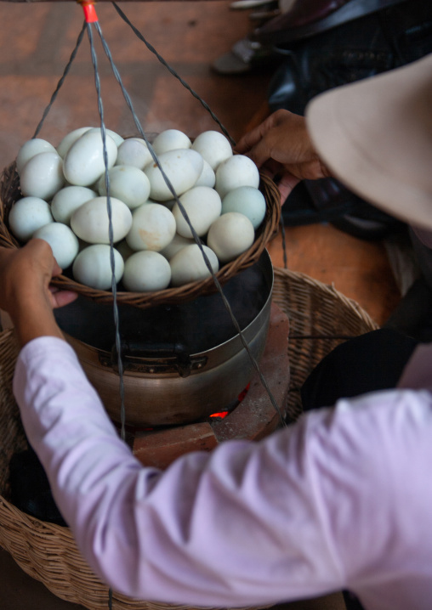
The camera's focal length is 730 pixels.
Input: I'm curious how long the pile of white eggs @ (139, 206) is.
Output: about 26.3 cm
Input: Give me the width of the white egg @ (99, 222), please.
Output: about 4.7 cm
